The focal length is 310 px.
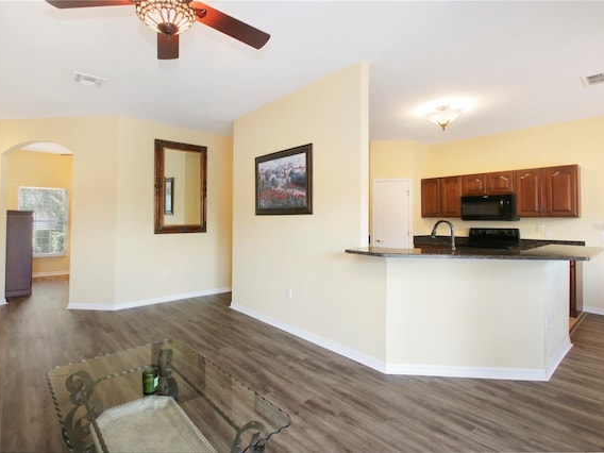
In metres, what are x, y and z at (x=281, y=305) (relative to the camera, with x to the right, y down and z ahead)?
(-0.25, 0.94, 3.70)

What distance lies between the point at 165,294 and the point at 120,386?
2804mm

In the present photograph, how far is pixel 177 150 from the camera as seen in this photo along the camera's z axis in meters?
4.86

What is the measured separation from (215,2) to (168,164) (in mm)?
3182

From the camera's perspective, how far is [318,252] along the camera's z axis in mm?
3269

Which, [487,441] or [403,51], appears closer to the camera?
[487,441]

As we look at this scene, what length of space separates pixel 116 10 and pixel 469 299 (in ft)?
11.4

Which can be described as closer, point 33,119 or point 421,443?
point 421,443

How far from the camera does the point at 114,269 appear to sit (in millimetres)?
4239

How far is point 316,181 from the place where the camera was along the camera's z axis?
10.7 ft

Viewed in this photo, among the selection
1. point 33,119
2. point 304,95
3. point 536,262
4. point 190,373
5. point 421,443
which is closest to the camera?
point 421,443

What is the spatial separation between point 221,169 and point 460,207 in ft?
13.5

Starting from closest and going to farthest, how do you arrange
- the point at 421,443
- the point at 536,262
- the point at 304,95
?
the point at 421,443
the point at 536,262
the point at 304,95

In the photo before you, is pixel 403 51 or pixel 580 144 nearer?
pixel 403 51

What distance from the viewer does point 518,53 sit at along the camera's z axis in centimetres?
276

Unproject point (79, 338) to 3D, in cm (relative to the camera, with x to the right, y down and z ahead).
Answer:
(-235, 118, 318)

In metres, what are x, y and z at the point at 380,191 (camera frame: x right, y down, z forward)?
(1.43, -0.64, 5.82)

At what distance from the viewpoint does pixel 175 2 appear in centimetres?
159

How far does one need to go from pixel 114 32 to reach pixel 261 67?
47.7 inches

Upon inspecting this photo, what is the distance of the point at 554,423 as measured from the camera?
78.9 inches

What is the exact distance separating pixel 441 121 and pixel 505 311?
2449mm

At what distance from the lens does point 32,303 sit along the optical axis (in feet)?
14.6

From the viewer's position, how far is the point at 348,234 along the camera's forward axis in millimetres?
2982
